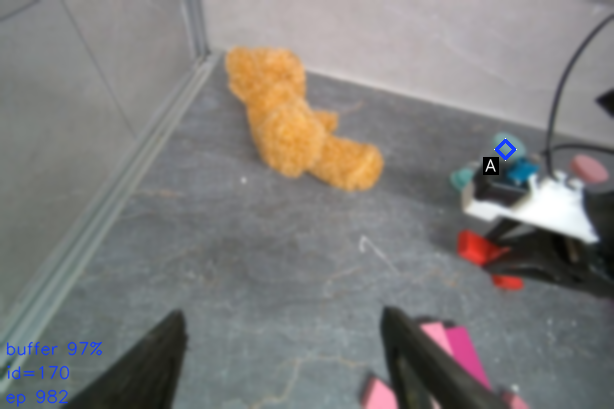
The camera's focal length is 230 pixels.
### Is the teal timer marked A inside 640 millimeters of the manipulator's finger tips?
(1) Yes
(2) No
(1) Yes

